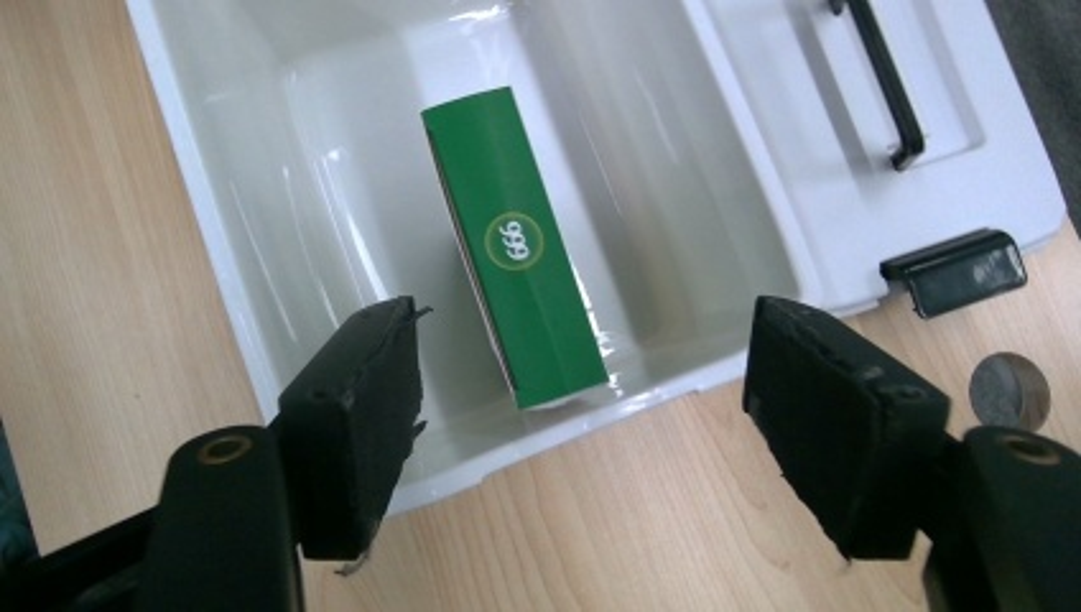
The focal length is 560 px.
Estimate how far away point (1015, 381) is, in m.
0.32
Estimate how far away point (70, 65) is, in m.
0.30
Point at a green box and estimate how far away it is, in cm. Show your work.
Position in the image: (493, 187)
Opposite edges: (462, 100), (563, 397)
Size in the image = √((563 - 462)² + (397 - 100)²) = 314 px
True size ≈ 8.9 cm
Distance = focal length × true size / size in the image = 560 × 8.9 / 314 = 15.9 cm
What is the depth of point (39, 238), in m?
0.29
